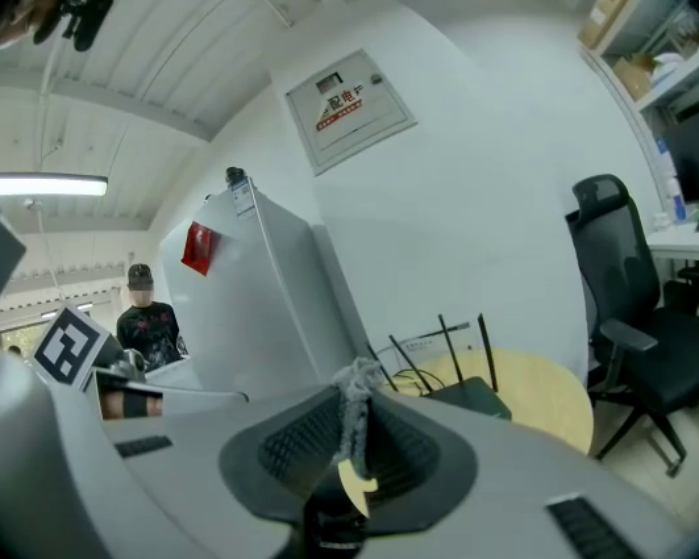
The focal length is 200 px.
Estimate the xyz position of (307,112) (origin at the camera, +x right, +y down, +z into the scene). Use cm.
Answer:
(-21.4, -83.4, 81.2)

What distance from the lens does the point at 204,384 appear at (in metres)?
0.64

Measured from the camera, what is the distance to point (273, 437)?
5.4 cm

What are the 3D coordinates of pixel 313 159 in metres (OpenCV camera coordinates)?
(-0.165, -0.549, 0.825)

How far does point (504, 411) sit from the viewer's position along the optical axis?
0.936ft

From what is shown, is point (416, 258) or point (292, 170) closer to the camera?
point (416, 258)

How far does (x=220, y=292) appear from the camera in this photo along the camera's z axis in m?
0.59

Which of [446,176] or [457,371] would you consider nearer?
[457,371]

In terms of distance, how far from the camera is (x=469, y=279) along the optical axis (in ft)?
2.21

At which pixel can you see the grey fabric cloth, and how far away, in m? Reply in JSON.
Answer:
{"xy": [353, 409], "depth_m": 0.099}

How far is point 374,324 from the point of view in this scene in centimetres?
81.7

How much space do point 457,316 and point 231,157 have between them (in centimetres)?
180.6

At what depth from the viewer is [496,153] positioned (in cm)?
57.8

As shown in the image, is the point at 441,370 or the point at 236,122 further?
the point at 236,122

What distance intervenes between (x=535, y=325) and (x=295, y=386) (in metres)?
0.90

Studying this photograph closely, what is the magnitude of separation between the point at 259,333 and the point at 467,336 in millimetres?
730

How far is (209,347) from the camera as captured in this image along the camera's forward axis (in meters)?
0.62

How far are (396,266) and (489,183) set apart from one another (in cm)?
48.1
